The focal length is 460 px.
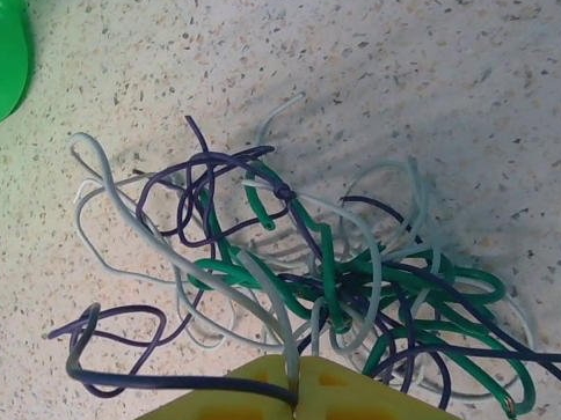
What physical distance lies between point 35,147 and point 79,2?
0.259 ft

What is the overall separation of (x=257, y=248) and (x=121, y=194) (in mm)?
75

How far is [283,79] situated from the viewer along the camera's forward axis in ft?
0.588

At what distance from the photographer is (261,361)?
87mm

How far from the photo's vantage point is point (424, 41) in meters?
0.155

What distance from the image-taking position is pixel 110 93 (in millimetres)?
221

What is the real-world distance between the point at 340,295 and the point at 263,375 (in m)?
0.065

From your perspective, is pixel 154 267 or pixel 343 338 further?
pixel 154 267

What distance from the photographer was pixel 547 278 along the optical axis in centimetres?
13.7

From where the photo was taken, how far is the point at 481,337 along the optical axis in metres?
0.141

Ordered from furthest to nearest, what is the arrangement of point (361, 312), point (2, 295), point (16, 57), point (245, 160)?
point (2, 295) > point (16, 57) > point (245, 160) > point (361, 312)

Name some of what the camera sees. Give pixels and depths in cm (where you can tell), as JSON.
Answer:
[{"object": "cables", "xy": [299, 266]}, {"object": "speckled table", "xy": [519, 35], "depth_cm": 14.2}]

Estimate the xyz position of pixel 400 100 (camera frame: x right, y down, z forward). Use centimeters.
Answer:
(4.2, -3.9, 15.9)

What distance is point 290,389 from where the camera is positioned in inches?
2.97

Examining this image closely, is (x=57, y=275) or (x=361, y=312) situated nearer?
(x=361, y=312)

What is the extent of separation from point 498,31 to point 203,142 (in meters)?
0.118

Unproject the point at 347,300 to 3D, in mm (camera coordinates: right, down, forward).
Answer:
(21, 28, 142)

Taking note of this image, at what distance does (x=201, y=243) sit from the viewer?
182 mm
